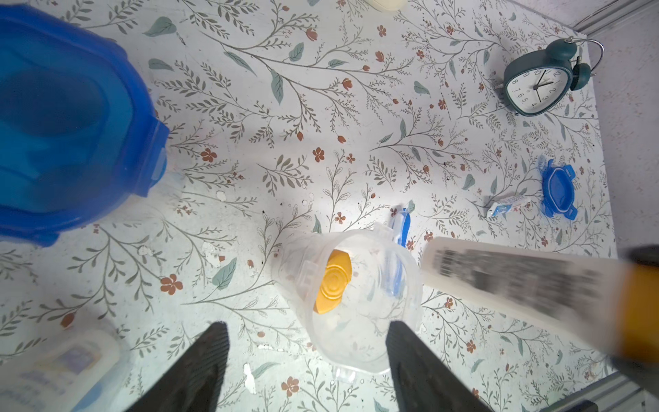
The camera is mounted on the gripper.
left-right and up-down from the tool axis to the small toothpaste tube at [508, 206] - right: 31.0 cm, down: 8.0 cm
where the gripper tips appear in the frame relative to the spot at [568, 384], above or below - above
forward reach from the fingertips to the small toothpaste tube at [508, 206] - 26.2 cm
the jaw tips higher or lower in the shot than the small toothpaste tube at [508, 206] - lower
